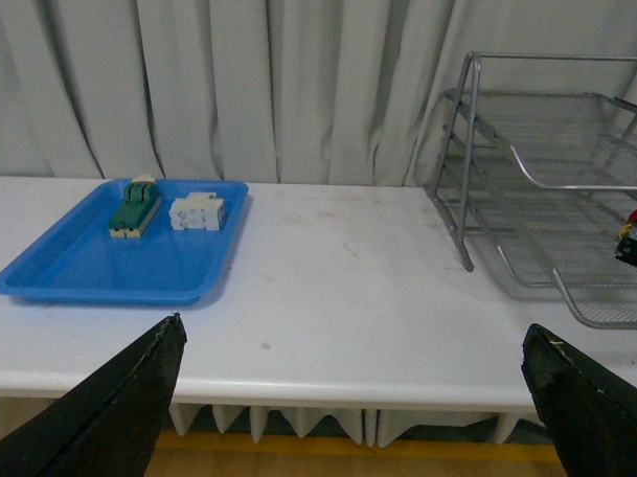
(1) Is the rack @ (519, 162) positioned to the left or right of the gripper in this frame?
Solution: Right
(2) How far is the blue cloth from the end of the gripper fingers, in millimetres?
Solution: Not in frame
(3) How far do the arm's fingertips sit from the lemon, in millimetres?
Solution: Not in frame
